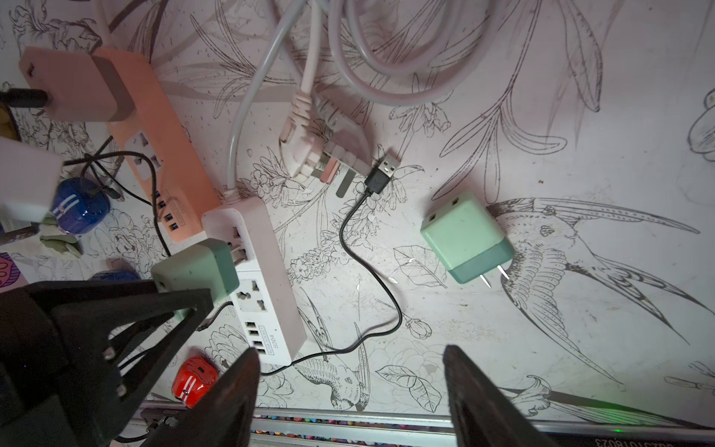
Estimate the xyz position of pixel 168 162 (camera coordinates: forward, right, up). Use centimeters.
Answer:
(22.0, -16.0, 4.6)

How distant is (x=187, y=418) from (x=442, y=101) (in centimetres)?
18.5

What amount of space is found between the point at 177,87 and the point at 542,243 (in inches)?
12.54

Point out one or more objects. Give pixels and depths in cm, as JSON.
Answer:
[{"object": "blue shaver", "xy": [79, 208], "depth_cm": 29.3}, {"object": "USB plug", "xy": [383, 170], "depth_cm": 18.7}, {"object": "white three-pin plug", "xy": [298, 148], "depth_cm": 17.4}, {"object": "white power strip", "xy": [267, 278], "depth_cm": 23.5}, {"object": "red shaver", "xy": [193, 380], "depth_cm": 33.4}]

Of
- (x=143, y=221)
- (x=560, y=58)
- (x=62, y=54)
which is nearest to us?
(x=560, y=58)

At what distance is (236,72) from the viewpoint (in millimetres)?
204

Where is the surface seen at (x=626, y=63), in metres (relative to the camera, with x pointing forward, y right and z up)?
(0.131, 0.144, 0.076)

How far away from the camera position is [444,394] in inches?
9.50

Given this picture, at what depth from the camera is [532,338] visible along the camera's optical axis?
0.195 m

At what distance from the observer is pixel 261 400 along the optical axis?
0.350 metres

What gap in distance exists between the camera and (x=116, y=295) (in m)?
0.156

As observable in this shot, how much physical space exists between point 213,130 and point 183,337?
0.531ft

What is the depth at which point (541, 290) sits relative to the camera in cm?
18.2

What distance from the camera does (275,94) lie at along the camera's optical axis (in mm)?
199

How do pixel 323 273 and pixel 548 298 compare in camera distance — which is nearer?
pixel 548 298

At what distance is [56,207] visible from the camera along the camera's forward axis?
29.9 cm

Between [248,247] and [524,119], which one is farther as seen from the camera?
[248,247]

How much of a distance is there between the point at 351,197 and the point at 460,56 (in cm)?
11.4
